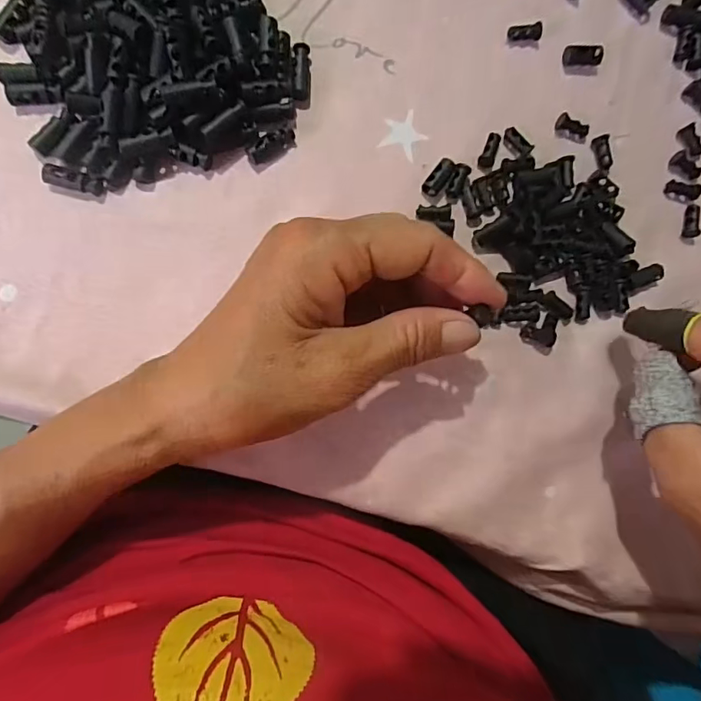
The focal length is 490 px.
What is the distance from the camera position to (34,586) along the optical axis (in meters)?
0.222

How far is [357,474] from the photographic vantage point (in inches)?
9.33

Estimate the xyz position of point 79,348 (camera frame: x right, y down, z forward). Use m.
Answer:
(-0.125, -0.001, 0.225)

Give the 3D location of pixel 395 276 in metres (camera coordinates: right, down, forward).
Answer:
(0.017, -0.027, 0.183)

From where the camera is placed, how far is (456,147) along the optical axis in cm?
25.3

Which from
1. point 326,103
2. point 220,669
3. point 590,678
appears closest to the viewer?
point 220,669

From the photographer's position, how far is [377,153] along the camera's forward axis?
250 millimetres

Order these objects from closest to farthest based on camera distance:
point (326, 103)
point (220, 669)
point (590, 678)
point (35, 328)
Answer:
point (220, 669) → point (35, 328) → point (326, 103) → point (590, 678)

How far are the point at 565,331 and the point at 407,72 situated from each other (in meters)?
0.155

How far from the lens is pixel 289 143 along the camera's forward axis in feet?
0.801

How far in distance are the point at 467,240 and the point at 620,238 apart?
7.6cm

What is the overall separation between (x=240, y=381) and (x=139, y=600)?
10.7 centimetres

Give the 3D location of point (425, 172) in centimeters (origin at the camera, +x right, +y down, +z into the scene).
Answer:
(3.8, -9.0, 25.1)

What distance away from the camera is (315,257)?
0.165 m

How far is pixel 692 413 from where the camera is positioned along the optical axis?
0.653ft

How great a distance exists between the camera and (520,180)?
25.1 cm

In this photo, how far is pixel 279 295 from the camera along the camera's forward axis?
16.5cm

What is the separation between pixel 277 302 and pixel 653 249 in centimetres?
21.1

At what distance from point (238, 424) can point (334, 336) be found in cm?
4.5

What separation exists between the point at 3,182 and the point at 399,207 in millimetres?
185

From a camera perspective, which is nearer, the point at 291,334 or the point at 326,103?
the point at 291,334

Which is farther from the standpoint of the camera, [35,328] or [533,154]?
[533,154]

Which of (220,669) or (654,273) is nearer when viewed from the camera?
(220,669)
